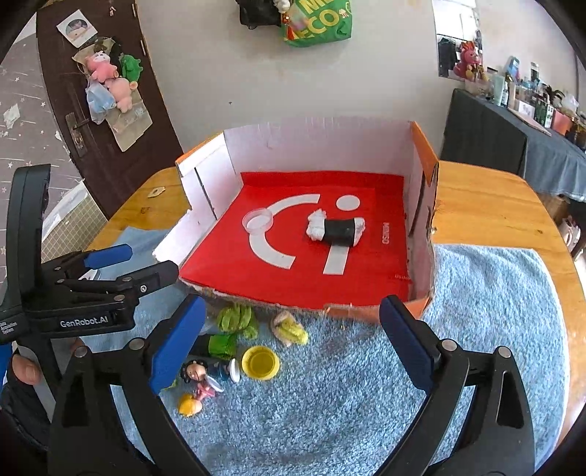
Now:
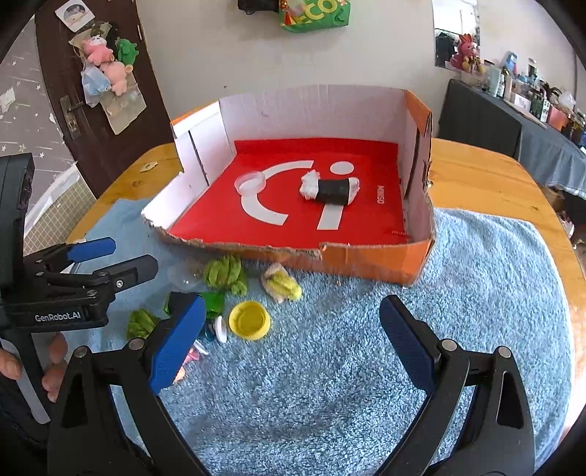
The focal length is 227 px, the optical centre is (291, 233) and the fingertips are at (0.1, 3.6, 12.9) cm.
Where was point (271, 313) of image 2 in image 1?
[280, 355]
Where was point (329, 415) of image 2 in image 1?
[331, 444]
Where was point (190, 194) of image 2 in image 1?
[199, 230]
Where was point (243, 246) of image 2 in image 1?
[253, 302]
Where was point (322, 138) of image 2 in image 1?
[328, 171]
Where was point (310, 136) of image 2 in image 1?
[316, 168]
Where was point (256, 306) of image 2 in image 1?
[267, 351]
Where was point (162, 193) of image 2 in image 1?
[171, 233]
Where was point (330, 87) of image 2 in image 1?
[336, 120]
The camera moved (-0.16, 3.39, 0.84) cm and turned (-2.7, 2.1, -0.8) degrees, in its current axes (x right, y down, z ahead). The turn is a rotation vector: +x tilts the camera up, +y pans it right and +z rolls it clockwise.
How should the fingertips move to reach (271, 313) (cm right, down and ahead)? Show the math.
Same point in image 1: (280, 355)
Lens distortion: too large to triangulate
Estimated depth: about 17.2 cm
Right of the camera: about -1.6 cm
Down from the camera: about 6.3 cm
From the fingertips = (right, down, depth) - fingertips = (-1.6, 6.3, 17.2) - (0.1, 3.6, 12.9) = (-1.7, 2.7, 4.3) cm
Between the fingers? no
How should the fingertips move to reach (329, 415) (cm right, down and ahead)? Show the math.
Same point in image 1: (331, 444)
Lens distortion: too large to triangulate
Estimated depth: about 11.1 cm
Right of the camera: about 2.5 cm
Down from the camera: about 11.9 cm
From the fingertips = (right, down, depth) - fingertips = (2.5, 11.9, 11.1) - (0.1, 3.6, 12.9) = (2.4, 8.3, -1.8) cm
Between the fingers? no
